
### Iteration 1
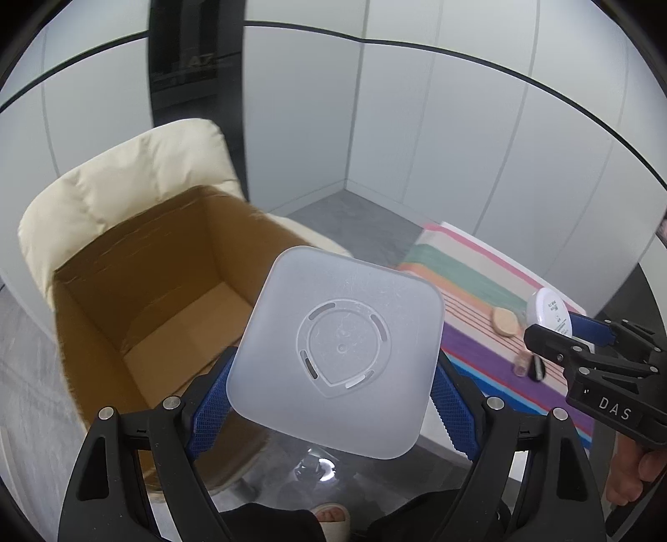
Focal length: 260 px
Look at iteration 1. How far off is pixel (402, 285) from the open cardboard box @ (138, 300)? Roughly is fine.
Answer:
Approx. 43 cm

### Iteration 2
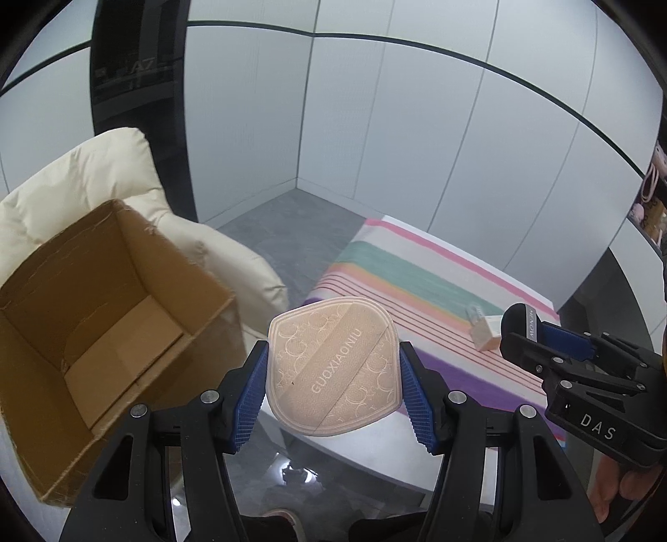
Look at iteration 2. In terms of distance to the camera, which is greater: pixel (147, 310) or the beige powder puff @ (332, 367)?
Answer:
Pixel (147, 310)

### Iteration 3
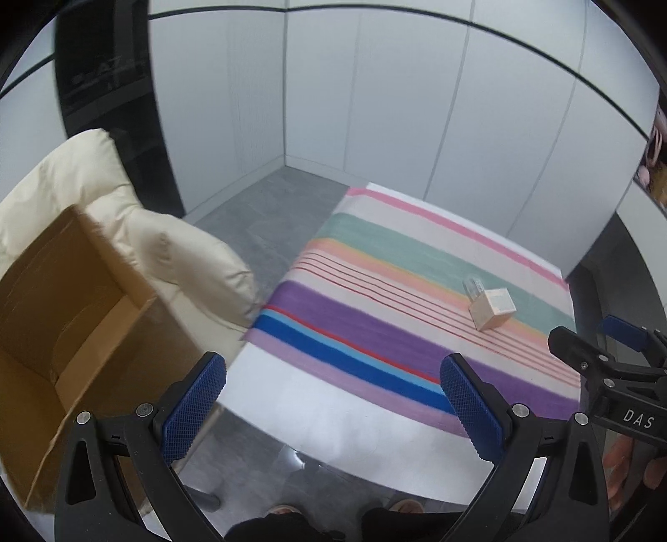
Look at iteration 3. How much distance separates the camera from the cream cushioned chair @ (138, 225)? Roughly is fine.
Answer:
Approx. 36 cm
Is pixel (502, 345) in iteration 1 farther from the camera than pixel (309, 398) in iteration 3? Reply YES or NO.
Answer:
YES
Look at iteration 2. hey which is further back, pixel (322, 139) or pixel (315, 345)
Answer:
Pixel (322, 139)
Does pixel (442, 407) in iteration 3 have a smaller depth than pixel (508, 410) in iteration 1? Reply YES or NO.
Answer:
NO
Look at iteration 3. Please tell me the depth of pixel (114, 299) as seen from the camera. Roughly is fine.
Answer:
Approx. 36 cm
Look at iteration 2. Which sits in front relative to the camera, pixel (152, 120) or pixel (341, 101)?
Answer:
Pixel (152, 120)
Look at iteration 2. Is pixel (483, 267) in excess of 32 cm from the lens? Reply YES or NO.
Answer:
YES
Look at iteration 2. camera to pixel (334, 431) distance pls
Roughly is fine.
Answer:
Approx. 9 cm
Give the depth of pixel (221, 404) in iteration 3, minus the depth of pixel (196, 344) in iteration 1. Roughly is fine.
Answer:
-13 cm
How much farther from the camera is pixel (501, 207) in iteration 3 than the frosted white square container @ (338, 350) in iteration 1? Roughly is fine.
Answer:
88 cm
